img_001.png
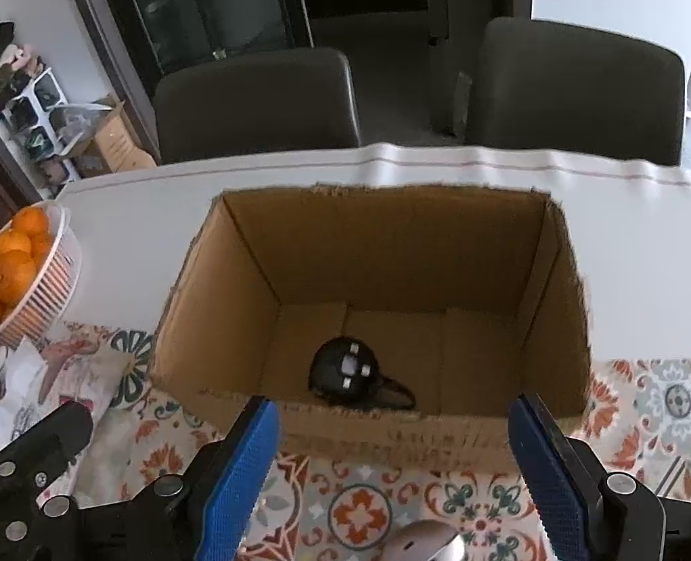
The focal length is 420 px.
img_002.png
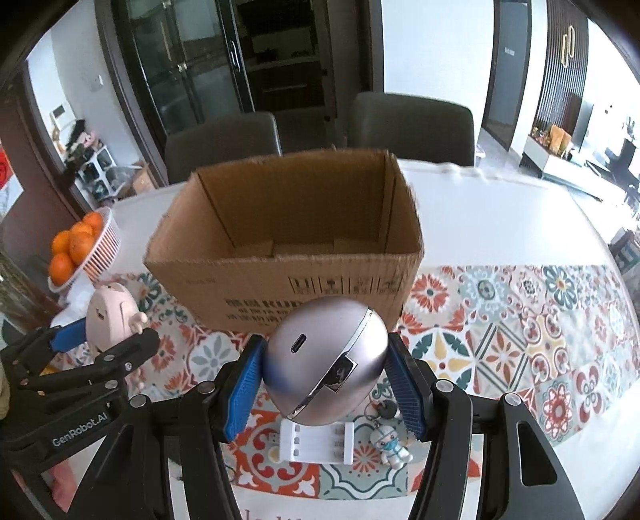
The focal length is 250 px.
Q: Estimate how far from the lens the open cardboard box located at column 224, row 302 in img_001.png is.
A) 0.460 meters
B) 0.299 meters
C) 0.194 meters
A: B)
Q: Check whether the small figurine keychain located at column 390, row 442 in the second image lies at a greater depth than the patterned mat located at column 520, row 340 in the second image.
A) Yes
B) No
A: B)
